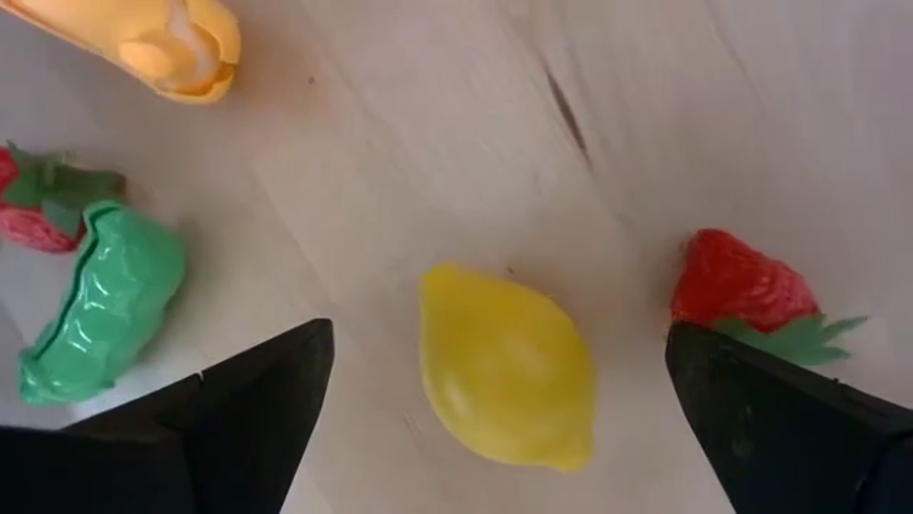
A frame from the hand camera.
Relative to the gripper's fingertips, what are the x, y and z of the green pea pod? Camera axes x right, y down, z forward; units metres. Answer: (-0.111, -0.019, 0.031)
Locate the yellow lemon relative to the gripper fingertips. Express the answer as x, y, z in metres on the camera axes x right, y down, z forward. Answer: (0.000, 0.004, -0.012)
